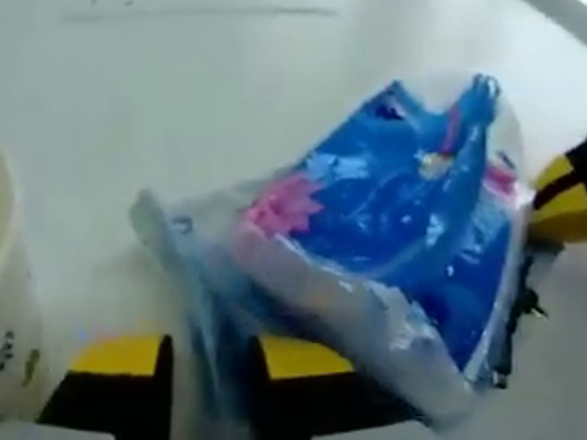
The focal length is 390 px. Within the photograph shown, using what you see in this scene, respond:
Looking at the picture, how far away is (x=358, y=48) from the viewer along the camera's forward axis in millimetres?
348

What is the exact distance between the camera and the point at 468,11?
66.9 cm

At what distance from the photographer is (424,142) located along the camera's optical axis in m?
0.16

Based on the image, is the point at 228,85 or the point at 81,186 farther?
the point at 228,85

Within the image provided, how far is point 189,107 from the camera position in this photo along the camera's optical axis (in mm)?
222

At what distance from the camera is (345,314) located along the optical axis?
0.340 ft

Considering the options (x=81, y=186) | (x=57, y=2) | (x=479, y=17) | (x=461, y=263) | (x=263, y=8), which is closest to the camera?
(x=461, y=263)

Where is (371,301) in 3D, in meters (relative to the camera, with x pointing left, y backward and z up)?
(-0.021, -0.101, -0.022)

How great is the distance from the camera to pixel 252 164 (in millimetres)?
202

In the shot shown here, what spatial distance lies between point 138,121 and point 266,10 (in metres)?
0.24

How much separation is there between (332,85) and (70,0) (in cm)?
27.8

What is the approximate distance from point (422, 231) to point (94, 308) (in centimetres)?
11.7

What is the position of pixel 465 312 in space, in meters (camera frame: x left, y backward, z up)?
(-0.060, -0.124, -0.033)

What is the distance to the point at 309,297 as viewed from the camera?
0.356 feet

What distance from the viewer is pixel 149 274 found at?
0.15 metres

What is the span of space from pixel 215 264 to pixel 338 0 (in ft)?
1.48

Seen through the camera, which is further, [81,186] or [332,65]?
[332,65]

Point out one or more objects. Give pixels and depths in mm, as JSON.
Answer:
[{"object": "white table", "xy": [158, 54], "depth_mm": 256}, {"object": "blue plastic pack", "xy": [384, 255], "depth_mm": 115}]
